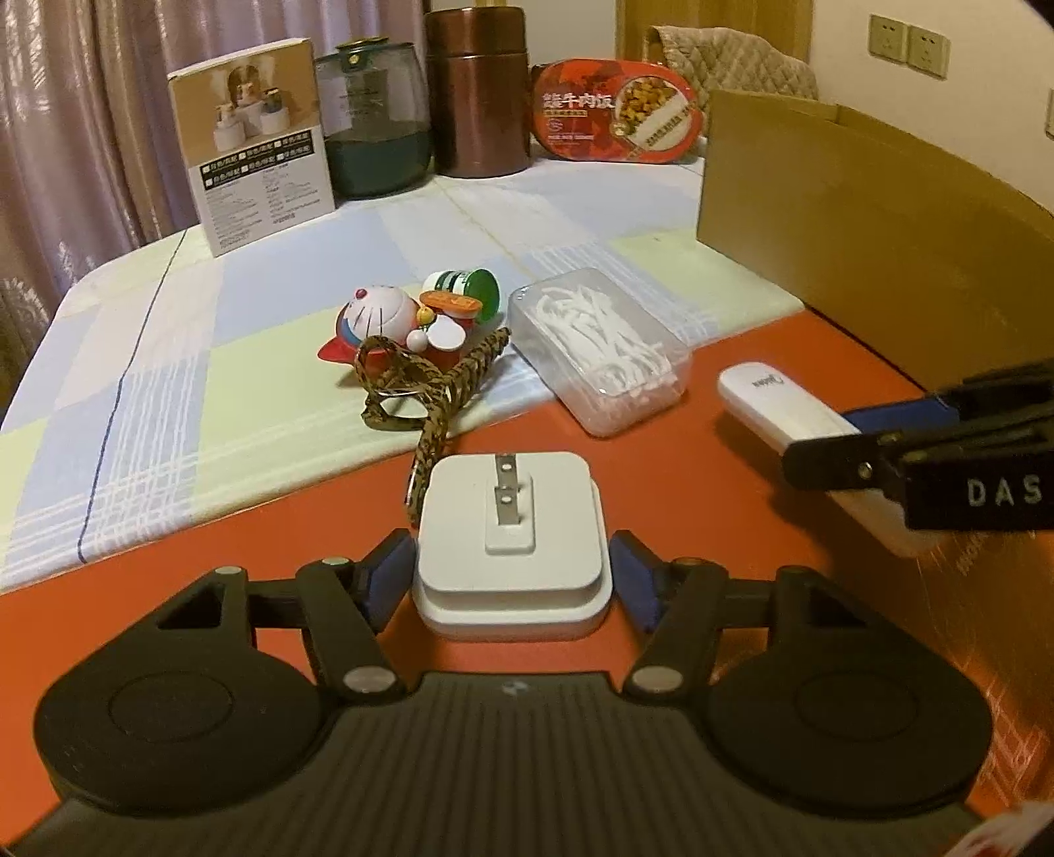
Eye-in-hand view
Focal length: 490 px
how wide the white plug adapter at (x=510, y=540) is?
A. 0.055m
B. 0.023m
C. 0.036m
A
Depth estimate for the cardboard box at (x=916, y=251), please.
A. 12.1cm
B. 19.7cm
B
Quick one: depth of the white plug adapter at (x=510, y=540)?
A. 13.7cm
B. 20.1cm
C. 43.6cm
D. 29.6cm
A
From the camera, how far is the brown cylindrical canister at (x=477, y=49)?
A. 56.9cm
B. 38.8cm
B
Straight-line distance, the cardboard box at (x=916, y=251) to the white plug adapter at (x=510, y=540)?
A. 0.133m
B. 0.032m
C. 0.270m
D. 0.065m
C
